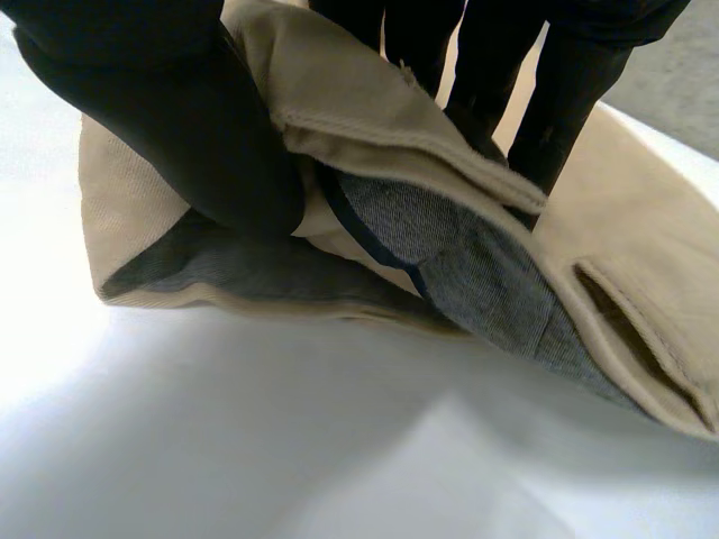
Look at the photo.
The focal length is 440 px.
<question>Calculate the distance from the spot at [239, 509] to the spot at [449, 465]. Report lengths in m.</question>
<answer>about 0.10 metres</answer>
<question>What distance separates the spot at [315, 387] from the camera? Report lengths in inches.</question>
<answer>about 9 inches</answer>
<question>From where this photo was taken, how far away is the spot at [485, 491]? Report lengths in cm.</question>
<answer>about 21 centimetres</answer>
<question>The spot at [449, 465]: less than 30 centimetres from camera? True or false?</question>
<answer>true</answer>
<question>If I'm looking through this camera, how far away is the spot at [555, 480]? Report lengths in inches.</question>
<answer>about 9 inches</answer>
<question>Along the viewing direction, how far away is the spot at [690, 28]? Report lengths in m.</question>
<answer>about 0.46 metres</answer>
